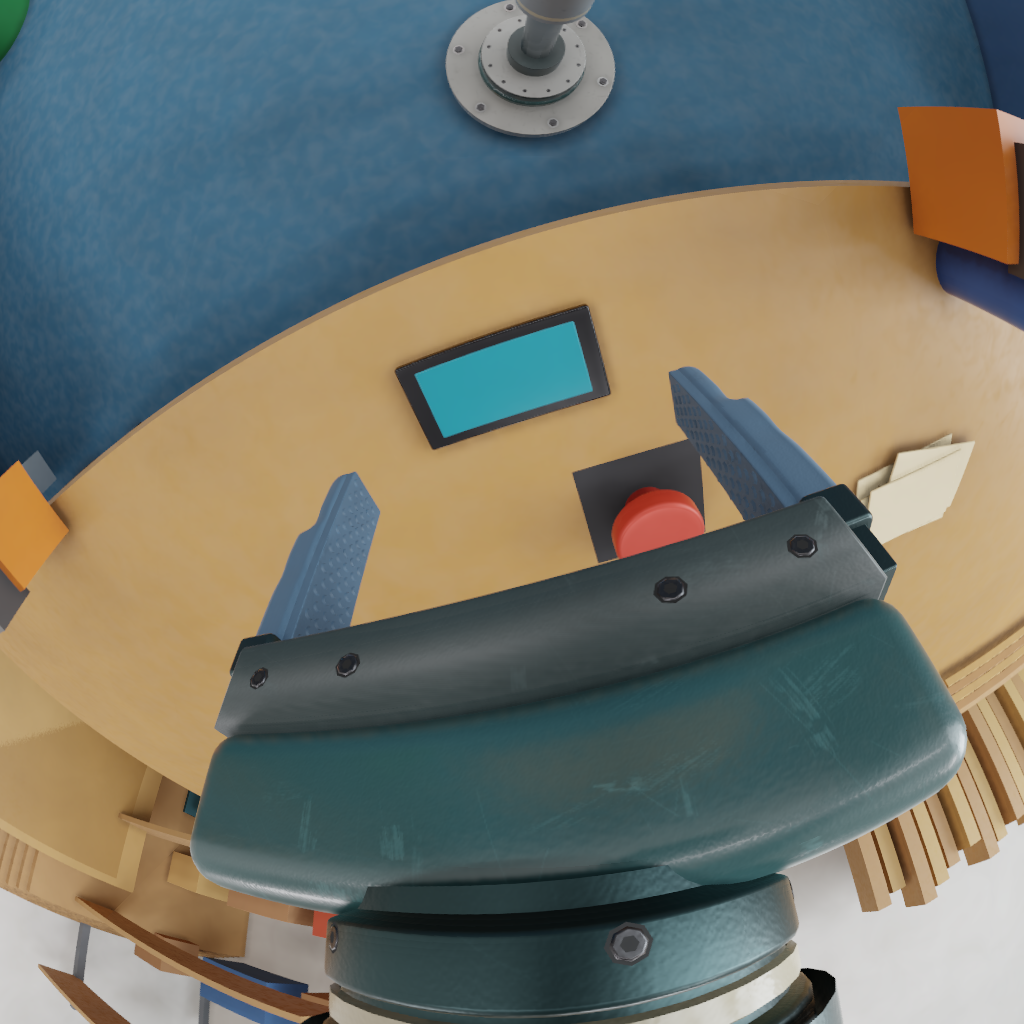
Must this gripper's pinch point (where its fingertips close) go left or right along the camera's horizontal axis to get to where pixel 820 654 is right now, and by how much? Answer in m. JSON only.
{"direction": "right", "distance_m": 0.035}

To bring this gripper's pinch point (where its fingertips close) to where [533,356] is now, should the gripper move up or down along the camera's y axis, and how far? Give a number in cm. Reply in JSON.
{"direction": "up", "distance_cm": 8.2}

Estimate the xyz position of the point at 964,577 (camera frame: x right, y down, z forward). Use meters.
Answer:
(0.825, 0.119, 0.527)

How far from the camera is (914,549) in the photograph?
0.460 metres

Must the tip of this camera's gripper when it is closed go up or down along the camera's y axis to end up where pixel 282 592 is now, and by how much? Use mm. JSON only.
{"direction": "down", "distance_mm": 45}

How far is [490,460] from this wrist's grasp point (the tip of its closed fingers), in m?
0.205

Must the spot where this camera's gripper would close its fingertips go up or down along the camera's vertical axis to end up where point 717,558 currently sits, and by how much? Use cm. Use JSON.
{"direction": "down", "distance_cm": 2.9}

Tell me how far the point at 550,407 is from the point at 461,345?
78 mm

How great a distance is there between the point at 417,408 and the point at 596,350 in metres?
0.133

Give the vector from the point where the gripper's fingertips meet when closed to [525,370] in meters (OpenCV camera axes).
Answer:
(0.009, -0.074, 0.150)

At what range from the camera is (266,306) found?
101.0cm

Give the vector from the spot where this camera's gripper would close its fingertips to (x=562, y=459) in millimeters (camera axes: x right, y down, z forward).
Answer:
(39, -19, 206)

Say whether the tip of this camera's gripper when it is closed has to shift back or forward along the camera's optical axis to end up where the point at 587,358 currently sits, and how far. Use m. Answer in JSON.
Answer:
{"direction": "forward", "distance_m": 0.147}

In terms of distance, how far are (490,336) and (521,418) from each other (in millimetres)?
66

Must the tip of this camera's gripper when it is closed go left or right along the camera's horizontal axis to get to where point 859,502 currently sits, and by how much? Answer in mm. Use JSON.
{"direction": "right", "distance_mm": 66}

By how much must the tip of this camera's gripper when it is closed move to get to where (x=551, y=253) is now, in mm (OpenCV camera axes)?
(25, -144, 108)

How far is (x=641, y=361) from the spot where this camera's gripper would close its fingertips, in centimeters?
20.2

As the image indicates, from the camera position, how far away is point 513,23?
1.801ft

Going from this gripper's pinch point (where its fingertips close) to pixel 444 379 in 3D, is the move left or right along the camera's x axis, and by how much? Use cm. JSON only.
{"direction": "left", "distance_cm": 4.7}

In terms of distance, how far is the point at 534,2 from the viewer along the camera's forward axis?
32.8cm
